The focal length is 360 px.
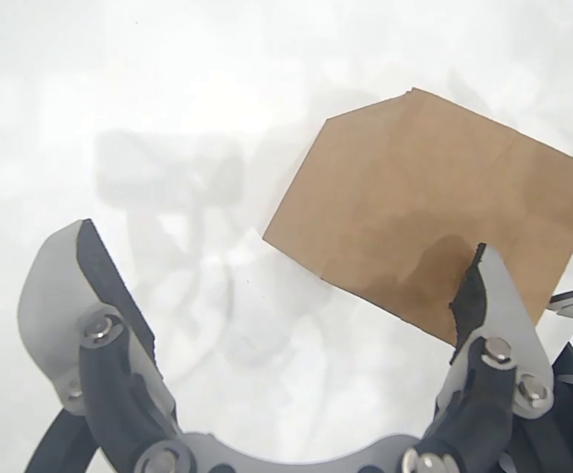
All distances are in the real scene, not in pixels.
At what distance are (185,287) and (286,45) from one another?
14.3 centimetres

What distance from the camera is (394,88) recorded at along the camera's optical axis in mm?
216

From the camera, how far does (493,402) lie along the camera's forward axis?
2.66 inches

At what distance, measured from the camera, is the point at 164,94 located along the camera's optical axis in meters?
0.177

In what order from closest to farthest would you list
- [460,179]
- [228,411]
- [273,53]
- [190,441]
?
1. [190,441]
2. [460,179]
3. [273,53]
4. [228,411]

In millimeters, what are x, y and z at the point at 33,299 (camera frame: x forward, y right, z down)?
(77, -55, 14)

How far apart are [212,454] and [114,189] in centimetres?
14.9

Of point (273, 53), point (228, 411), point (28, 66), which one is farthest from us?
point (228, 411)

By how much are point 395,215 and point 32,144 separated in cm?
16.4

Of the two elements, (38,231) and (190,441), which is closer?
(190,441)

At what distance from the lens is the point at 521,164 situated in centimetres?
12.1

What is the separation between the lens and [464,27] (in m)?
0.225

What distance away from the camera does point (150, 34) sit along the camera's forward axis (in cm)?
17.1

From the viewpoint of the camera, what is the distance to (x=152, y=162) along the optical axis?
7.11 inches

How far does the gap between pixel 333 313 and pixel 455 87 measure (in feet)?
0.558

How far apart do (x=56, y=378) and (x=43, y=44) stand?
0.155 metres

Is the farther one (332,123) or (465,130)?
(332,123)

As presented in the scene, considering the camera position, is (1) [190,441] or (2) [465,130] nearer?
(1) [190,441]

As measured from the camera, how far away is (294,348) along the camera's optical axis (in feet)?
0.732

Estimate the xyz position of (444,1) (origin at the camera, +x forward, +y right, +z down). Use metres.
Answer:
(0.217, 0.102, -0.151)

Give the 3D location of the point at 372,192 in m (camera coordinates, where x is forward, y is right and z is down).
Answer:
(0.134, 0.033, -0.017)

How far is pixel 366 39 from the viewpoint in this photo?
0.672 ft

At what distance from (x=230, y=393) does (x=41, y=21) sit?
0.214 meters
